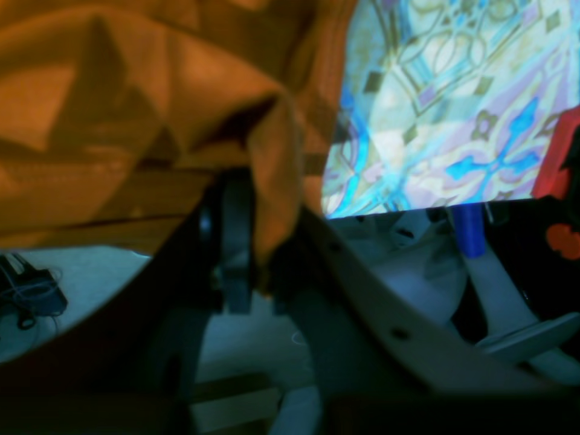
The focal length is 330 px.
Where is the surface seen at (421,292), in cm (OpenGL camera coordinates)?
(30.1, -17.5, -80.5)

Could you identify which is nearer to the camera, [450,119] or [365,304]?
[365,304]

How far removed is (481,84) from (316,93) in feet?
0.256

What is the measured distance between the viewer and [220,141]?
0.340 feet

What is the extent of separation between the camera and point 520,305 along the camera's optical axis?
0.668 metres

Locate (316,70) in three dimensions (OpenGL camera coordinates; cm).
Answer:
(0.8, 4.8, -10.9)

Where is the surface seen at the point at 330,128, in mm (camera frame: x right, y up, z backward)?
(15, 34, -130)

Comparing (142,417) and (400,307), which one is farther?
(400,307)

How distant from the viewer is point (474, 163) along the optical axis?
0.178 metres

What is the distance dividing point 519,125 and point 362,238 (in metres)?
1.067

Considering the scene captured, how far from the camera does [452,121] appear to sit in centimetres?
15.4

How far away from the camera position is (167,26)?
3.38 inches

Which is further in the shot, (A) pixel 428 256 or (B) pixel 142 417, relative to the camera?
(A) pixel 428 256

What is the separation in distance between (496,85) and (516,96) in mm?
16

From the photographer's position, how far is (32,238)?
10.8 cm

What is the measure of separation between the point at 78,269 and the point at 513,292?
1072mm

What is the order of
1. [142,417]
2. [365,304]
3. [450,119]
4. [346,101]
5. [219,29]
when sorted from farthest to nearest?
1. [450,119]
2. [346,101]
3. [219,29]
4. [365,304]
5. [142,417]

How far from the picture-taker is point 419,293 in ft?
2.650

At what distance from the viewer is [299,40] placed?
10.4cm

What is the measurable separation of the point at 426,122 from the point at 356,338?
11.5 centimetres

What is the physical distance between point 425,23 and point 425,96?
1.10 inches

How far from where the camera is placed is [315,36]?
0.348ft

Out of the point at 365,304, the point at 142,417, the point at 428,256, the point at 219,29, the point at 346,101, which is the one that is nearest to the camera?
the point at 142,417
